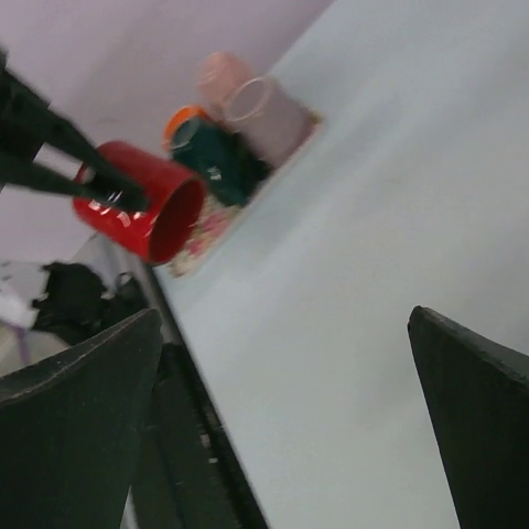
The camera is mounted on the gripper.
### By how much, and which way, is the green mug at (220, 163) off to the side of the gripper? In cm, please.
8.4 cm left.

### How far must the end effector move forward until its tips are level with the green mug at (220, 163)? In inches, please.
Roughly 14.4 in.

